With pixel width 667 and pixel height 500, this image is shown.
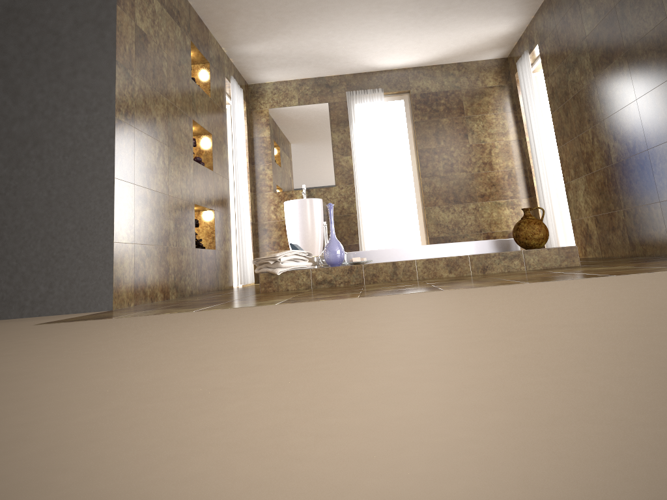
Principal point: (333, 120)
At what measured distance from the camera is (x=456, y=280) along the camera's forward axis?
9.82ft

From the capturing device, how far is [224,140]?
5.77 metres

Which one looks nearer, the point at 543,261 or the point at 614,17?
the point at 543,261

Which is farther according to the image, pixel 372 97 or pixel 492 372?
pixel 372 97

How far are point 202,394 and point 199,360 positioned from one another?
0.29 metres

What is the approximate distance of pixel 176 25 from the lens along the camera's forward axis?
15.0 ft

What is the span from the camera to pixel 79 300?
3.03m

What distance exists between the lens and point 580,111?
4.96 m

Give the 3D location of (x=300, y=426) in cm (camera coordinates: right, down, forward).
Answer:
(-3, 26, 49)

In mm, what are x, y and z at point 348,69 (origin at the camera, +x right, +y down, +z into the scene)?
(193, -639, 7106)

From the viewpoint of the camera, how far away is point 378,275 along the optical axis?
3540 mm

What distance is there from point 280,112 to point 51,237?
4.23m

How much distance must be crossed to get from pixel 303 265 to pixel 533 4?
366cm

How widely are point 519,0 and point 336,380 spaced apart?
213 inches

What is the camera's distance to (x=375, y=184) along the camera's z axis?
685cm

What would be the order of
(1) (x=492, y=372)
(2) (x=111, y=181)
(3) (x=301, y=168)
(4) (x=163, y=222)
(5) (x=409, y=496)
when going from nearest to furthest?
(5) (x=409, y=496)
(1) (x=492, y=372)
(2) (x=111, y=181)
(4) (x=163, y=222)
(3) (x=301, y=168)

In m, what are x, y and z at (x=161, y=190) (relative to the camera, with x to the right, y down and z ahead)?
(-1.18, 0.48, 3.88)

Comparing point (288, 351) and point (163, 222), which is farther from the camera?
point (163, 222)

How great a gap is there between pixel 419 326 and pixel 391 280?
2478mm

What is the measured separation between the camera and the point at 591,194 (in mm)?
4902

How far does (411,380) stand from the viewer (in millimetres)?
633

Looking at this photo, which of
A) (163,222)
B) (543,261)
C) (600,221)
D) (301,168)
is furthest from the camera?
(301,168)

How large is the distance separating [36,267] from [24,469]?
304 cm
